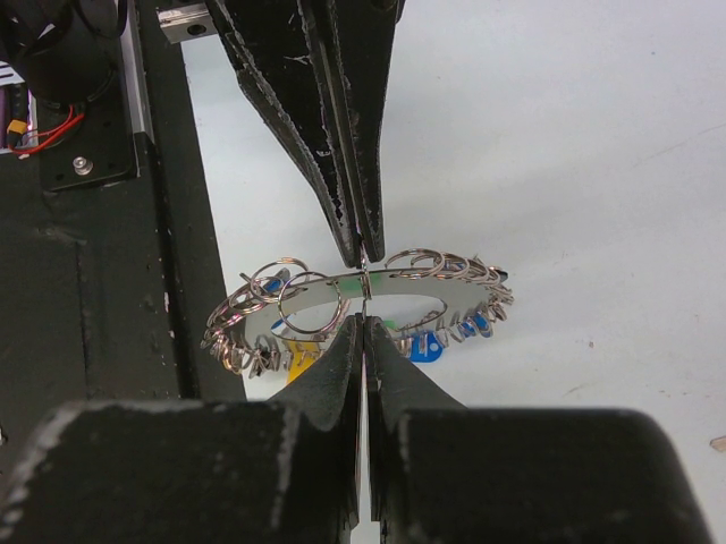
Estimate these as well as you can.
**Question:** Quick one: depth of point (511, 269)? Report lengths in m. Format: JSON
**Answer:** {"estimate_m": 0.339}

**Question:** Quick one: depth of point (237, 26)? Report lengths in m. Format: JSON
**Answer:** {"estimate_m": 0.102}

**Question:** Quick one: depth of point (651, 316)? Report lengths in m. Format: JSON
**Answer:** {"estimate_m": 0.329}

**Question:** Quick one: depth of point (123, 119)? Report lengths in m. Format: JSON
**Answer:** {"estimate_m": 0.365}

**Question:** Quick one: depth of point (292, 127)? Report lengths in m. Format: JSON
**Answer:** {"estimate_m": 0.119}

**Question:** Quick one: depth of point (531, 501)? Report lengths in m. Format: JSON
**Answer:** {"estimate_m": 0.030}

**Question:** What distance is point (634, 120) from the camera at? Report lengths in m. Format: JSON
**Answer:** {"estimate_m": 0.385}

